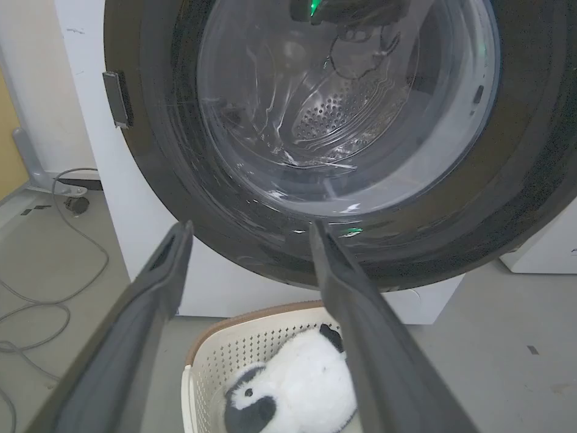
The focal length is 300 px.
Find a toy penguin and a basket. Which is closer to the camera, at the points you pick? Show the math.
Toy penguin: at (291, 401), depth ≈ 41.3 cm
Basket: at (242, 340), depth ≈ 49.0 cm
Depths: 41.3 < 49.0
Answer: toy penguin
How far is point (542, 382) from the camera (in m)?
0.538
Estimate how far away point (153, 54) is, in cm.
31.7
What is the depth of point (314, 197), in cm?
43.8
